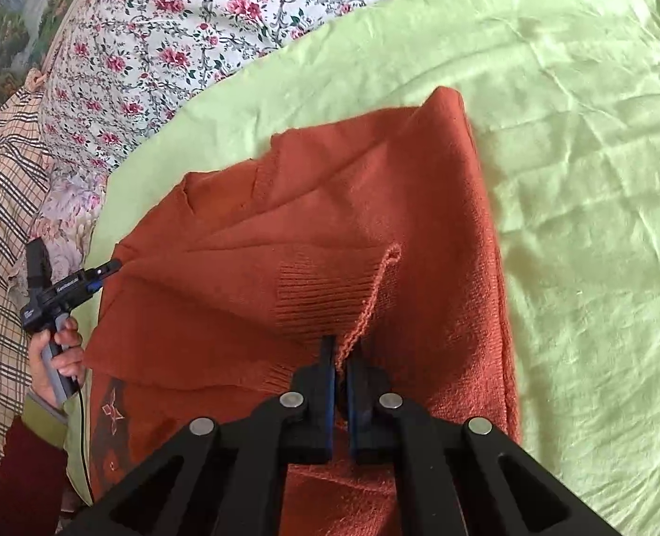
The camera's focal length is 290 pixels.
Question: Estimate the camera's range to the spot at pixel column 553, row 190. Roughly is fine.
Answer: About 11 cm.

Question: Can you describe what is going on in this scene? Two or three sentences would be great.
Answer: A rust-orange knitted garment lies partly folded on a light green sheet, and a black two-fingered gripper is pinching the edge of its ribbed part. At the left, a hand holds a dark handheld device with a cable. Floral and plaid fabrics can be seen towards the upper left.

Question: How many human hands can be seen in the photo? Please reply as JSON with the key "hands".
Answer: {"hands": 1}

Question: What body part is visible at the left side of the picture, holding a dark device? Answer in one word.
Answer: Hand

